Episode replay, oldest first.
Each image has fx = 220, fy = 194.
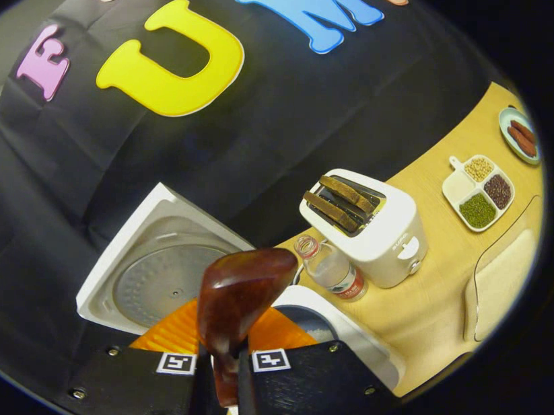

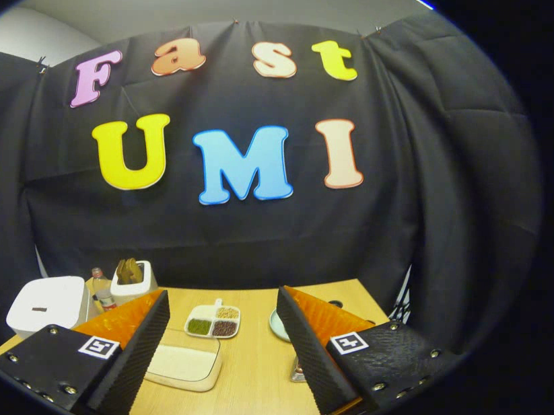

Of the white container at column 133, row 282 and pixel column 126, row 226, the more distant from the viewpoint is pixel column 126, row 226.
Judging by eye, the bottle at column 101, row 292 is 16 inches from the camera.
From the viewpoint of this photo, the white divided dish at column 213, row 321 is 21 inches away.
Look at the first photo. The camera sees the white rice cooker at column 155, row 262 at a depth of 7 inches.
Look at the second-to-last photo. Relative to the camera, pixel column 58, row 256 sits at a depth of 16 inches.
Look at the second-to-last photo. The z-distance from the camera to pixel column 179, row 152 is 18 inches.
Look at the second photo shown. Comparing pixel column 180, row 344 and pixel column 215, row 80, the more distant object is pixel column 215, row 80.
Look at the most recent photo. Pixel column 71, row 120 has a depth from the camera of 20 inches.
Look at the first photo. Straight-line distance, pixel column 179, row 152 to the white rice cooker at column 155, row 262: 14 inches.
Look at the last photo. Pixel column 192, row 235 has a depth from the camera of 29 inches.
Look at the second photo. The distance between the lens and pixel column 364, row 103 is 32 inches.
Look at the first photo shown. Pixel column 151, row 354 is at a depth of 2 inches.
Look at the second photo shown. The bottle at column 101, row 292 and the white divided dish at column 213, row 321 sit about 13 inches from each other.
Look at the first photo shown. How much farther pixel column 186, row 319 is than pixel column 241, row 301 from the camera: 1 inch.
